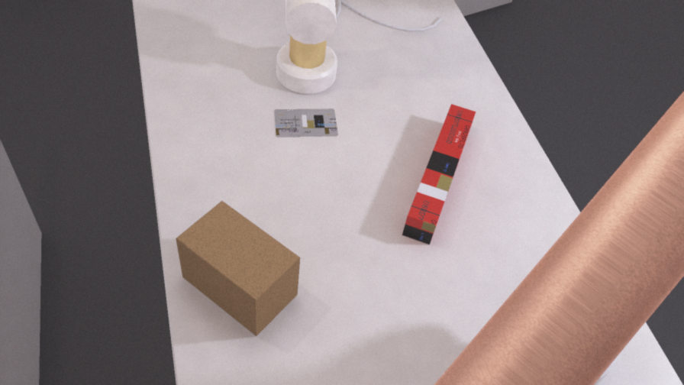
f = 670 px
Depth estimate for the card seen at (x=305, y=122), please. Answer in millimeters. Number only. 936
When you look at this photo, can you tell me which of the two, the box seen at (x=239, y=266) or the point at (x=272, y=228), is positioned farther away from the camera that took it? point at (x=272, y=228)
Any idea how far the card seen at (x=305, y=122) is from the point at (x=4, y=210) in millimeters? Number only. 680
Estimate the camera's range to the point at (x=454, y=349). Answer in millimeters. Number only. 736
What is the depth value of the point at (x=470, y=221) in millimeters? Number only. 852
